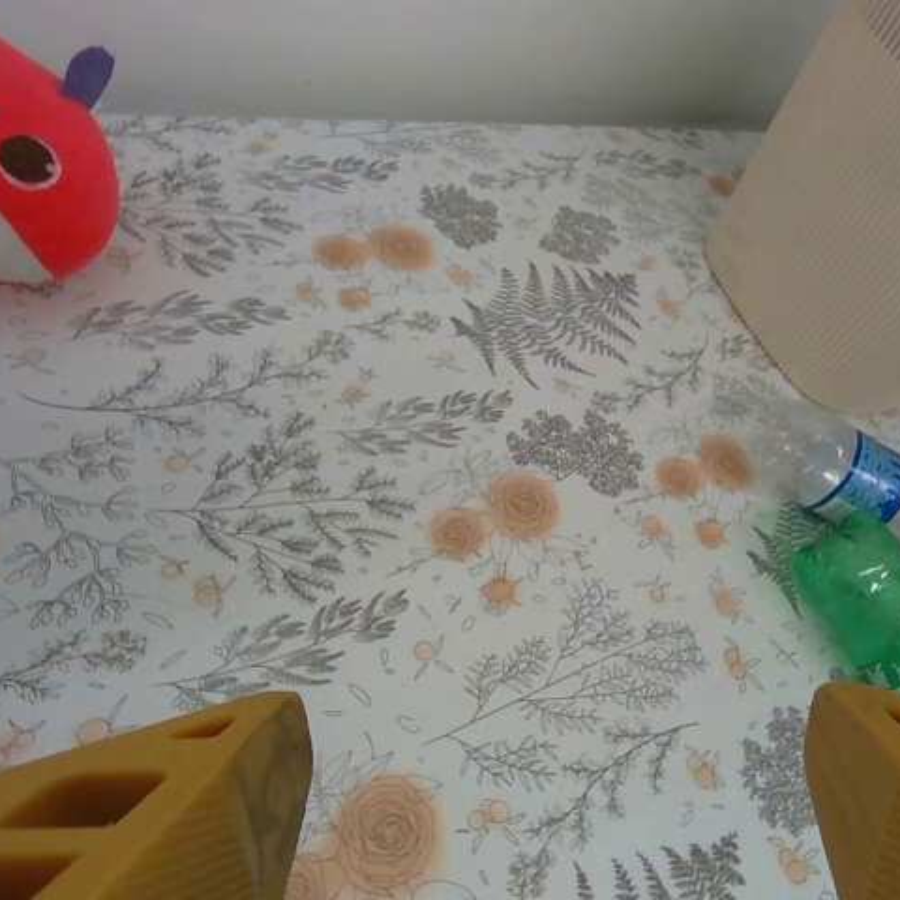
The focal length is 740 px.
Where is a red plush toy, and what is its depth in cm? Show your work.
Location: (27, 169)
Edge pixels: (35, 62), (35, 282)
Apparent size = 282 − 62 = 220 px
Physical size ≈ 10.1 cm
Distance = focal length × physical size / apparent size = 740 × 10.1 / 220 = 34.0 cm
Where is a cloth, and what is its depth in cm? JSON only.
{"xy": [589, 544], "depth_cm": 40.8}
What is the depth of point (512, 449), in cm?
42.4
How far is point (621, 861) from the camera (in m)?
0.325
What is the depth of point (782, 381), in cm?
53.7
